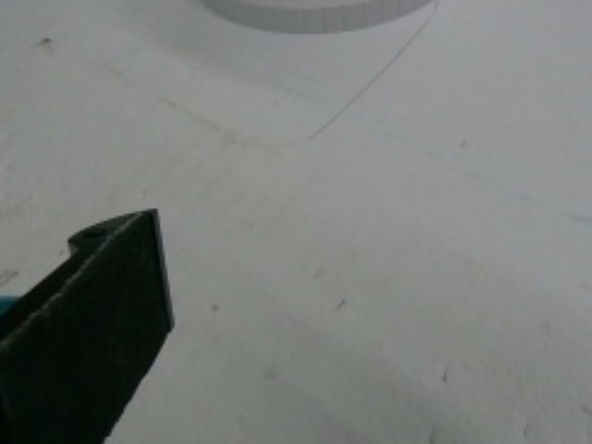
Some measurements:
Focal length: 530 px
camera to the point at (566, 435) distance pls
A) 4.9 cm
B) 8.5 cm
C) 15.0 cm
C) 15.0 cm
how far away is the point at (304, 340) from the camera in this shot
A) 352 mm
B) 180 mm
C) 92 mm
B) 180 mm
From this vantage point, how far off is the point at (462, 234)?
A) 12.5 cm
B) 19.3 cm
B) 19.3 cm
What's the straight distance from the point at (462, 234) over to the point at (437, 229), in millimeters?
9 mm
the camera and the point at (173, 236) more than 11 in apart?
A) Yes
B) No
B) No
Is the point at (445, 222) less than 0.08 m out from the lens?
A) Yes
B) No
B) No
